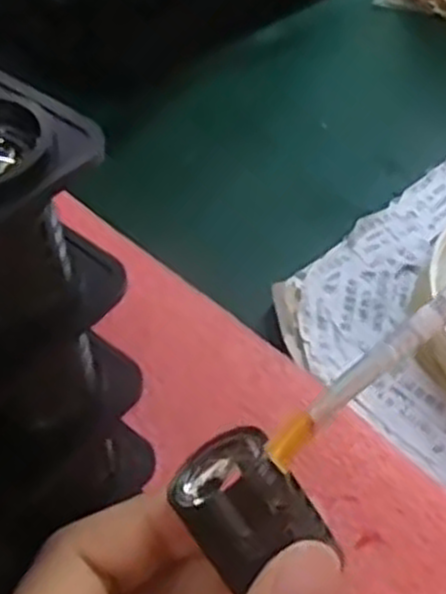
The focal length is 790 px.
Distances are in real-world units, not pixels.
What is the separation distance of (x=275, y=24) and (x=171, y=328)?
0.23 meters

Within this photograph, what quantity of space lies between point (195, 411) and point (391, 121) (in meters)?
0.20

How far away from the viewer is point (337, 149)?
0.37 meters

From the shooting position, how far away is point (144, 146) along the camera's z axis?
1.208 feet

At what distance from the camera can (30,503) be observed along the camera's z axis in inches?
7.10

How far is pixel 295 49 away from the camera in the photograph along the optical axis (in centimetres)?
42.7

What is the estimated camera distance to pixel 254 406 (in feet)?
0.85

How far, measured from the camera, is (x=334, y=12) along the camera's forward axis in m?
0.45

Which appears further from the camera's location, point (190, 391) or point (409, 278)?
point (409, 278)

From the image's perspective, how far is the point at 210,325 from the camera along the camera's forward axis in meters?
0.28

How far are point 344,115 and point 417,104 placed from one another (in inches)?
1.57

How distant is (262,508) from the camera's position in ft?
0.53

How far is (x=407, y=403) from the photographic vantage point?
10.60 inches

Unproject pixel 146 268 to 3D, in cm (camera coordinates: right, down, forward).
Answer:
(-2.9, -1.1, 30.1)

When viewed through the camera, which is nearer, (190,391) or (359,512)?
(359,512)

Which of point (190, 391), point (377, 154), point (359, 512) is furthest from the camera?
point (377, 154)

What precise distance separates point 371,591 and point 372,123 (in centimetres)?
23.2

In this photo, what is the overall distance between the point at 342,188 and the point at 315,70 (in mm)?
97

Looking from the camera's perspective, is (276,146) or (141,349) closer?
(141,349)

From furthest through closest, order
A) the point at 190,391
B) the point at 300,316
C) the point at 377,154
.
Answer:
the point at 377,154
the point at 300,316
the point at 190,391

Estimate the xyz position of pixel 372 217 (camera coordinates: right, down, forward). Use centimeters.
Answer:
(6.3, -3.3, 32.8)

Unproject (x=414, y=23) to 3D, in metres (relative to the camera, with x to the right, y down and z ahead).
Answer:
(0.111, -0.159, 0.443)
